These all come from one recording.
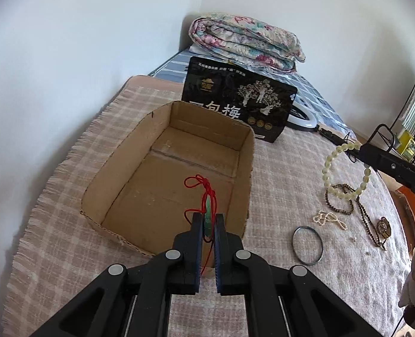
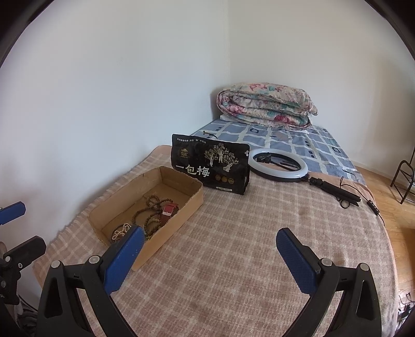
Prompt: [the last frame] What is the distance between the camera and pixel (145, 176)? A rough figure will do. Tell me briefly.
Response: 43 centimetres or so.

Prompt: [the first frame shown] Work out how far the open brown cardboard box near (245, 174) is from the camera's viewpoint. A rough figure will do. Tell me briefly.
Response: The open brown cardboard box near (245, 174) sits about 26 centimetres away.

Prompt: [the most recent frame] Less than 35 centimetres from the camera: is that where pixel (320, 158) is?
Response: no

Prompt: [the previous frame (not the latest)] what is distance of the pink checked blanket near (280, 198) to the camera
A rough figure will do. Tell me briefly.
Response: That's 30 centimetres.

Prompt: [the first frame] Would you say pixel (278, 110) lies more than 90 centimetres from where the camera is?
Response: no

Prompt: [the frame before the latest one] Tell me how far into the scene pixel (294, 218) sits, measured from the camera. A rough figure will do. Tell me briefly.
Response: Looks like 28 centimetres.

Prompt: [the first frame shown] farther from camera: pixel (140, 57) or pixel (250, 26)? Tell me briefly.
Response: It's pixel (250, 26).

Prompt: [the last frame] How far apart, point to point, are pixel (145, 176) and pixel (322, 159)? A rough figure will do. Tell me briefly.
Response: About 79 centimetres.

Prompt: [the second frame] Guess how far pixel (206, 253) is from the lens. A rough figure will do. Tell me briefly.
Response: 29 centimetres, roughly.

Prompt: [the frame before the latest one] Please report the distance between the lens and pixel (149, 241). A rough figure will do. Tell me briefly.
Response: Approximately 20 centimetres.

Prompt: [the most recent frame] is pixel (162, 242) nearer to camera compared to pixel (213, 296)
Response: no

